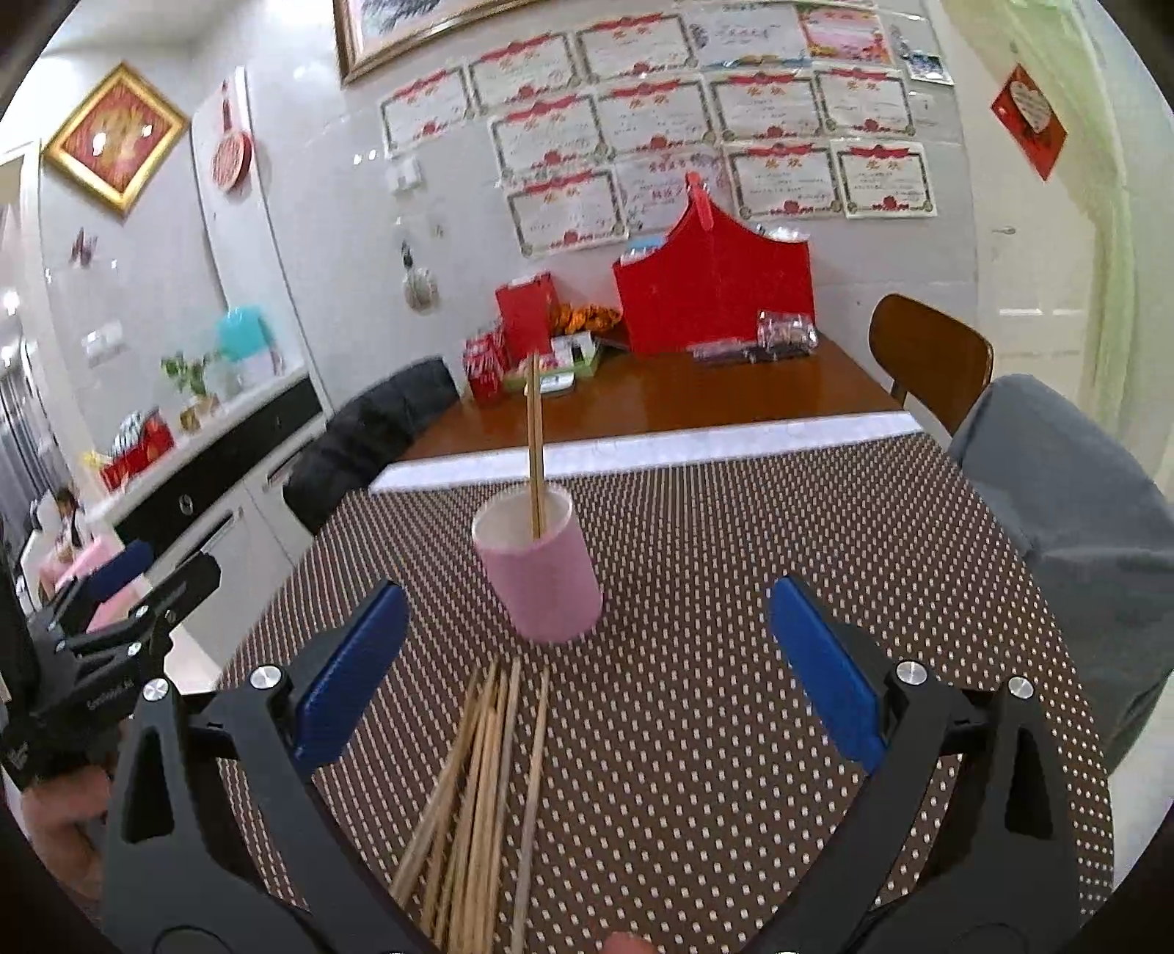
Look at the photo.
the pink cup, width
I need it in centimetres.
7.8 centimeters or so.
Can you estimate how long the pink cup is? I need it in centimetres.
I'd guess 13.3 centimeters.
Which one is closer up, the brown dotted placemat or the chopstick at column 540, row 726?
The brown dotted placemat, I think.
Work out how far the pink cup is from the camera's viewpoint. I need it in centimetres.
It's 31.7 centimeters away.
